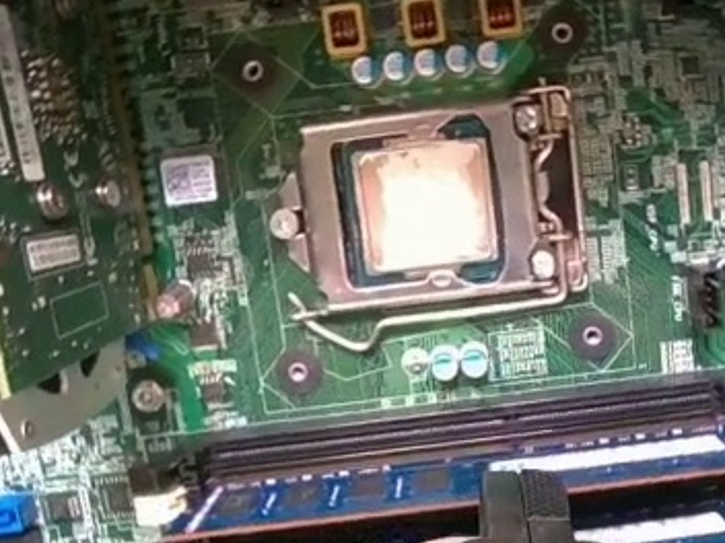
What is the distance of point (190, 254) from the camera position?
0.21 m

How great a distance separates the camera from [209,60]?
20.3 centimetres

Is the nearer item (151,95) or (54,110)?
(54,110)

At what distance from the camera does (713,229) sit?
19.5cm

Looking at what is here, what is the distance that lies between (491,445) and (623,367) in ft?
0.13

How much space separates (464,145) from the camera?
0.634ft

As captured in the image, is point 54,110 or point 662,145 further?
point 662,145

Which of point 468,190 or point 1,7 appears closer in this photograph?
point 1,7

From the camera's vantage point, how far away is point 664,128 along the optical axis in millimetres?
193

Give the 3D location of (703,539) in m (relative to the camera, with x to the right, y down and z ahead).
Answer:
(0.079, 0.062, 0.179)

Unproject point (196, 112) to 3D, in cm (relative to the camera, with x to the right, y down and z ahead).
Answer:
(-4.0, -3.9, 20.5)

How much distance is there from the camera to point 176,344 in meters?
0.21

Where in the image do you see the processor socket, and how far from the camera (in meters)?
(423, 210), 0.196 meters

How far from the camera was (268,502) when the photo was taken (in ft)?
0.63

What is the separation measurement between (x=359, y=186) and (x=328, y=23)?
0.125ft

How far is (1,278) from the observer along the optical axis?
14.4 cm

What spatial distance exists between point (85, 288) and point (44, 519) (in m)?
0.09

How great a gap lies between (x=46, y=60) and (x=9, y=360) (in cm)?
6.3
